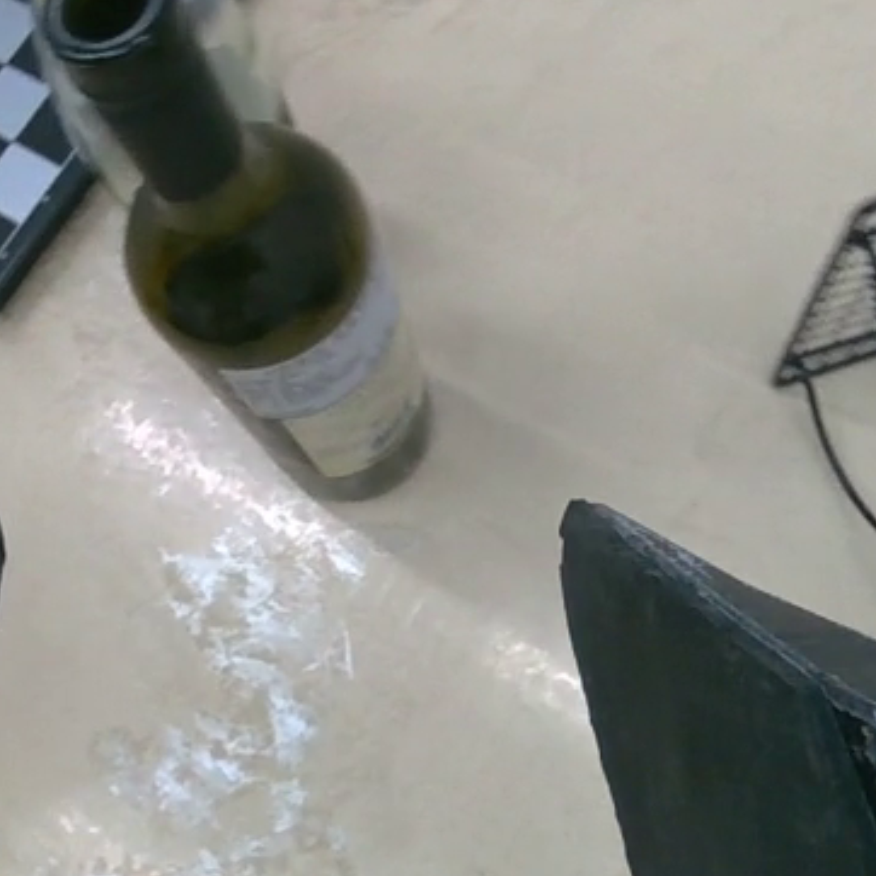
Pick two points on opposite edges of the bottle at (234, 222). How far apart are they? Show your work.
Physical span: about 6.6 cm
Edges: (140, 305), (320, 148)
Span in the image = sqrt((320 - 140)^2 + (305 - 148)^2) = 239 px
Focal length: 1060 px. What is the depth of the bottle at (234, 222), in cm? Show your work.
Depth = focal length * physical span / span in the image = 1060 * 6.6 / 239 = 29.3 cm
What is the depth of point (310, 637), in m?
0.453
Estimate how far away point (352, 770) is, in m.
0.432
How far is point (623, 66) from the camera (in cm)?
50.5
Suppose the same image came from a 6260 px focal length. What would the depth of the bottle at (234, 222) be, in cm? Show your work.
Depth = focal length * physical span / span in the image = 6260 * 6.6 / 239 = 172.9 cm
